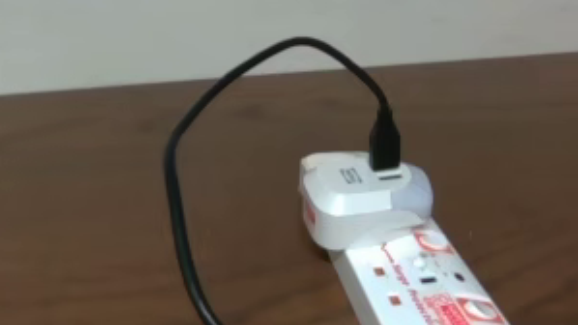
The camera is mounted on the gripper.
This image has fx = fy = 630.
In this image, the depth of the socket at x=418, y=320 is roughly 12.2 inches.
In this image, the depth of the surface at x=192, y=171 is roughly 18.4 inches.
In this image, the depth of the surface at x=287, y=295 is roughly 13.8 inches.
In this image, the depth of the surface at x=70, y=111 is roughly 21.7 inches.
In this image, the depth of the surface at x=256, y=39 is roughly 24.4 inches.
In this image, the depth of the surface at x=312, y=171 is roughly 14.6 inches.
